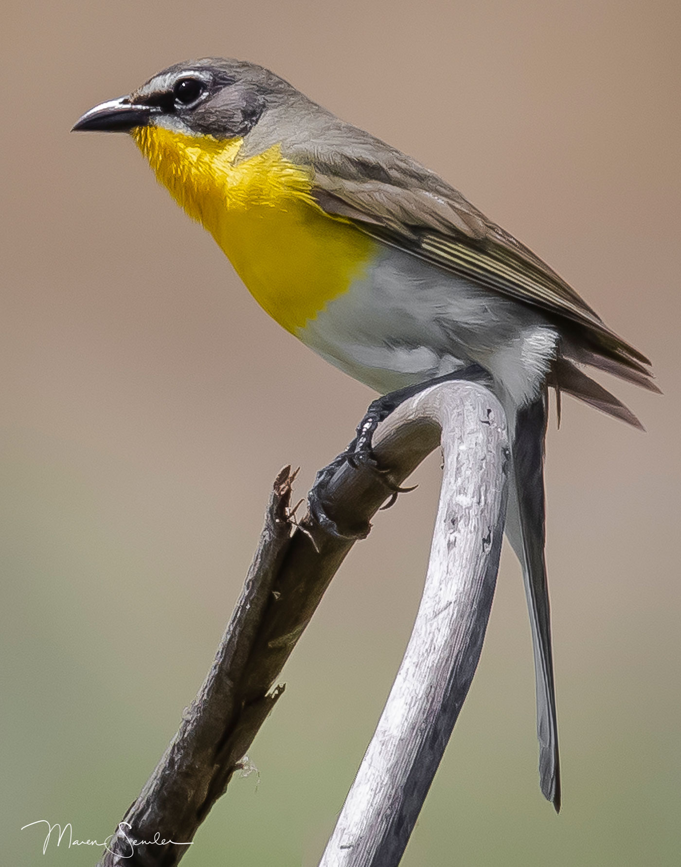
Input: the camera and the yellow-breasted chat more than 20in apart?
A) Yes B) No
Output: B)
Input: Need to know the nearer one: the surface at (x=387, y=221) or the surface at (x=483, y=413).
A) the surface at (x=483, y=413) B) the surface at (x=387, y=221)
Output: A)
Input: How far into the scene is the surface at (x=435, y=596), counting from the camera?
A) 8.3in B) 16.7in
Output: A)
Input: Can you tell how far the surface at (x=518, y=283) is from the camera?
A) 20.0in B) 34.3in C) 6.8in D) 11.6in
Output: D)
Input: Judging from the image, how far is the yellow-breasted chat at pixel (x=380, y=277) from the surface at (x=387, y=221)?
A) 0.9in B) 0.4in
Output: B)
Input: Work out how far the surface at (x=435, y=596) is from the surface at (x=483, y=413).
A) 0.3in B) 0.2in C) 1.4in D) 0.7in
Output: C)
